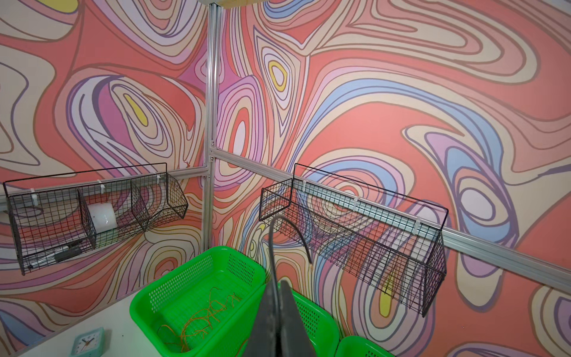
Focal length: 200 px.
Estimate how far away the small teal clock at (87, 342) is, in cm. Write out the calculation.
Actual size ≈ 7.2 cm
Opposite edges: (74, 342), (103, 342)
Size in the image = 103 − 74 = 29 px
Distance = focal length × actual size ÷ size in the image = 200 × 7.2 ÷ 29 = 49.7 cm
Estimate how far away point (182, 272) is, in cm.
70.5
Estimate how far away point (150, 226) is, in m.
0.748
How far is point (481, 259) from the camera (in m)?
0.379
